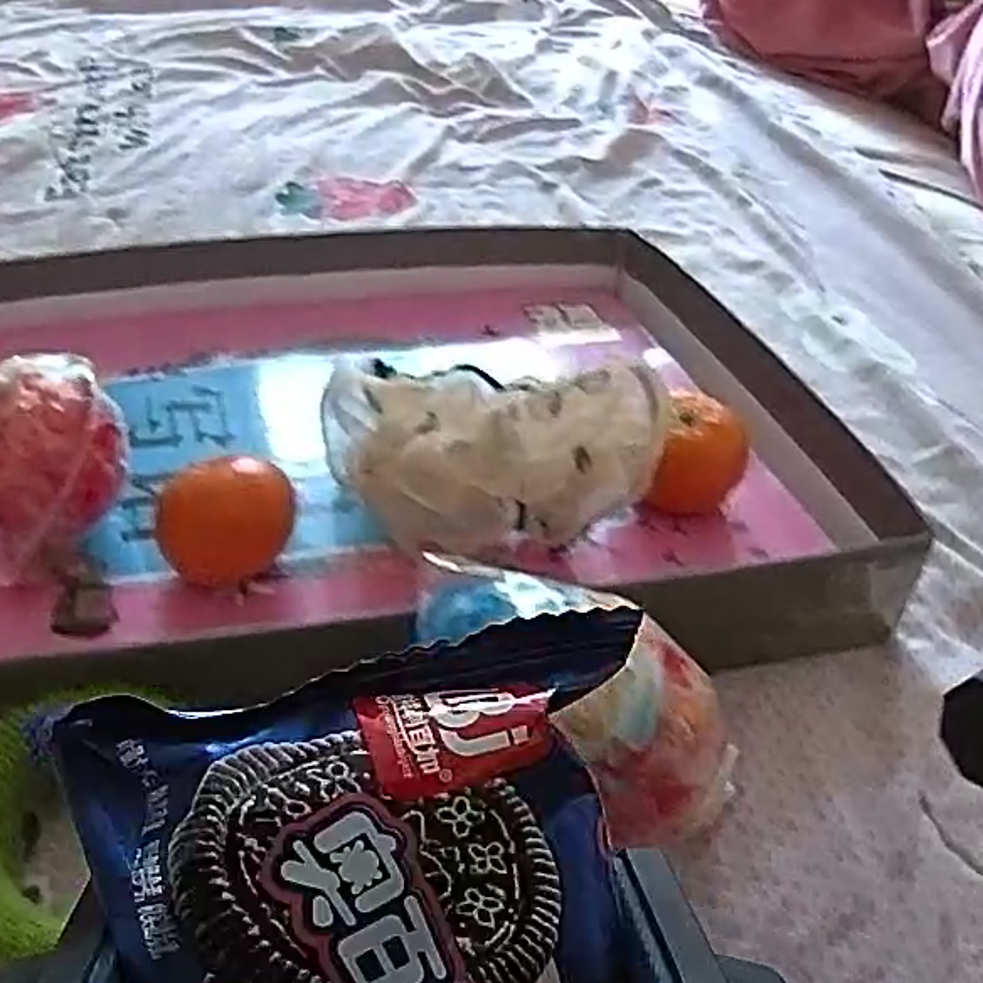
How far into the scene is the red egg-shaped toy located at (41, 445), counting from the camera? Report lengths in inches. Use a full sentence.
The camera sees the red egg-shaped toy located at (41, 445) at a depth of 10.1 inches.

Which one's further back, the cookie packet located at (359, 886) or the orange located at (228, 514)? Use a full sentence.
In terms of distance to the camera, between the cookie packet located at (359, 886) and the orange located at (228, 514) the larger belongs to the orange.

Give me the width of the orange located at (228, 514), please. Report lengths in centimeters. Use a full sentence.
The breadth of the orange located at (228, 514) is about 3.6 centimeters.

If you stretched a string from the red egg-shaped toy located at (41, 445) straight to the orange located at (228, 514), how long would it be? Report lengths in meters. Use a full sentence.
Taking depth into account, the red egg-shaped toy located at (41, 445) and the orange located at (228, 514) are 0.053 meters apart.

